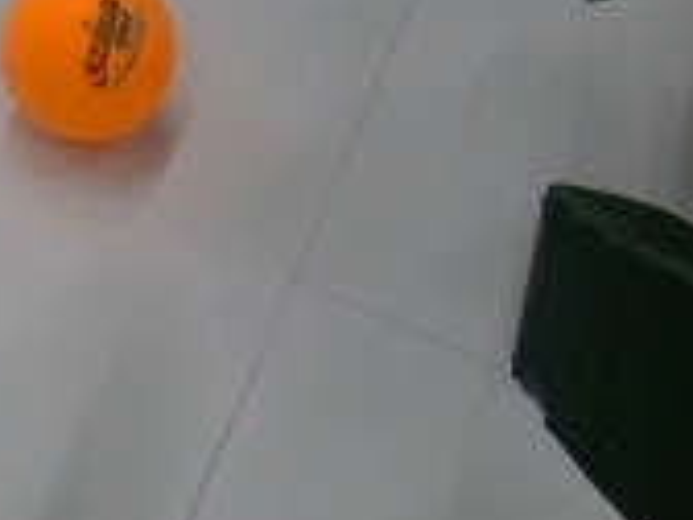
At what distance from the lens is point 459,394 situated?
20.0 cm

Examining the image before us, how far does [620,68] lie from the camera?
28.8cm

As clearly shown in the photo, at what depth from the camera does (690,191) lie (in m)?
0.262

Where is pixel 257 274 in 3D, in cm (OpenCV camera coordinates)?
(-2.1, 0.3, 20.3)

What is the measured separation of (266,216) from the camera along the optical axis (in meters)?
0.214

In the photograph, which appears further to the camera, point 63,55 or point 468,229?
point 468,229

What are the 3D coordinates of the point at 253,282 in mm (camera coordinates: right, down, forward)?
(-21, 5, 201)

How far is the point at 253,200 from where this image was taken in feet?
0.708

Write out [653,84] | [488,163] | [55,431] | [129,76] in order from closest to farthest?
[55,431], [129,76], [488,163], [653,84]

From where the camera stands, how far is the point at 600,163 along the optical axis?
0.259 meters

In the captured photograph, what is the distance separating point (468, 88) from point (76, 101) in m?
0.118

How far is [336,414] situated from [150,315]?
4.4cm

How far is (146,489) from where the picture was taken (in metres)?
0.164

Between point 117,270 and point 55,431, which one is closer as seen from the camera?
point 55,431

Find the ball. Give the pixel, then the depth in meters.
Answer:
[88, 51], 0.181 meters

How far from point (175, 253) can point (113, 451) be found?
5.1 centimetres

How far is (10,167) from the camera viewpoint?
20.0cm

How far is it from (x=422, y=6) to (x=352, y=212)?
0.087 metres
